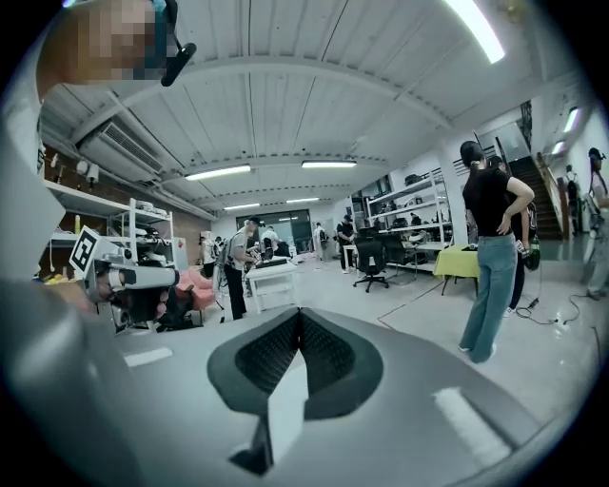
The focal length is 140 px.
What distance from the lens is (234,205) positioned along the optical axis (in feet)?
16.52

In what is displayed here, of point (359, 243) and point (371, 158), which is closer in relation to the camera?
point (359, 243)

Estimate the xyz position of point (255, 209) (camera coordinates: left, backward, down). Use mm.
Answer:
(1874, -5591, -1224)

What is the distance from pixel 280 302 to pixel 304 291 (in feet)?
2.21

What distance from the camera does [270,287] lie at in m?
1.80

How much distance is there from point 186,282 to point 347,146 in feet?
14.37

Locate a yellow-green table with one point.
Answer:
(461,260)

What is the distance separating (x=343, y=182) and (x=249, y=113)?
13.376 feet

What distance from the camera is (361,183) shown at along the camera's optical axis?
201.34 inches

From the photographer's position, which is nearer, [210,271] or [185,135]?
[185,135]

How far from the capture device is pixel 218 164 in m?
2.60

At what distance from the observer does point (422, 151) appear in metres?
2.58

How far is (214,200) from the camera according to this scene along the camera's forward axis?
4.45 meters

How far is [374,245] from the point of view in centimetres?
246.8

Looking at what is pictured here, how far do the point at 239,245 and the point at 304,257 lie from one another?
423.9 centimetres

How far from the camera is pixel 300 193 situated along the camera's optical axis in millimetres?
5331

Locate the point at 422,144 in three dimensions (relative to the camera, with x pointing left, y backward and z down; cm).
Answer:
(-294.1, -249.7, -233.9)
